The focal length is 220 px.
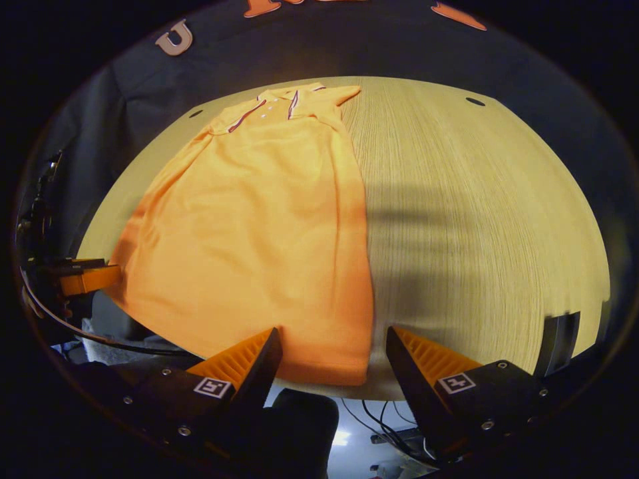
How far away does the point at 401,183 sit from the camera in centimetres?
19.3

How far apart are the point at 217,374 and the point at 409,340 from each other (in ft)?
0.366

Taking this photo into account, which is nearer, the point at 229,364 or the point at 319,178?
the point at 229,364

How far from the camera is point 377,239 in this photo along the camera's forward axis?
0.166 m

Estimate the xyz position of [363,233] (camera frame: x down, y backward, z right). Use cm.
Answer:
(-0.5, -16.9, 3.5)

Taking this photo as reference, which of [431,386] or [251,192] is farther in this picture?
[251,192]

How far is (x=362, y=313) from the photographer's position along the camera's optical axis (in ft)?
0.453

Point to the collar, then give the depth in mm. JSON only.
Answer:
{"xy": [289, 100], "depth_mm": 363}

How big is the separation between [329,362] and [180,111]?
103.5cm

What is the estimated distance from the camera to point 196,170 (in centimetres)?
25.4

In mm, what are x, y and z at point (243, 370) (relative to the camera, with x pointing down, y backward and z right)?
(76, -86, -40)

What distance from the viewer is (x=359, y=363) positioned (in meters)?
0.120

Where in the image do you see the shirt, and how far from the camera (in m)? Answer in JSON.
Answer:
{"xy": [259, 219], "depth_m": 0.194}

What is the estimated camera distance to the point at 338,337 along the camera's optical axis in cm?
13.2

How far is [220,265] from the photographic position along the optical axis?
0.177 metres

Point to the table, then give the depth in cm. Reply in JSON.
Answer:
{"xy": [478, 219], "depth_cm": 15.7}

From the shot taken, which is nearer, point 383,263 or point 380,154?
point 383,263

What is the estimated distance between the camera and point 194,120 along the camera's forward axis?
455mm

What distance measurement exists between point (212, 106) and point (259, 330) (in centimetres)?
75.3

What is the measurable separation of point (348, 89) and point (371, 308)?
0.475 meters
